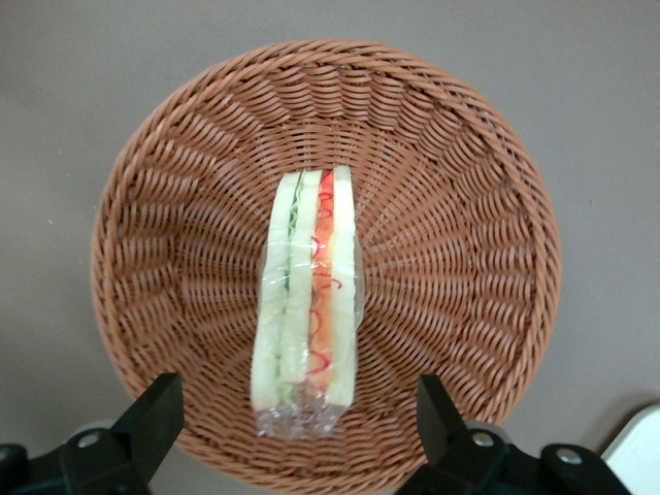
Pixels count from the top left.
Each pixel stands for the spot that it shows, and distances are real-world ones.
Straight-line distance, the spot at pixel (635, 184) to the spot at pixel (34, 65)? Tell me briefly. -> I'd say 0.440 meters.
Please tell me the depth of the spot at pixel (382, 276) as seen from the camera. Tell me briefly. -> 0.287 meters from the camera.
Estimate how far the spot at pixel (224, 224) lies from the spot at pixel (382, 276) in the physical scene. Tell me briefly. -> It's about 0.119 meters.
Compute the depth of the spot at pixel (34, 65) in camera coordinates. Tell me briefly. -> 0.281 meters, roughly.
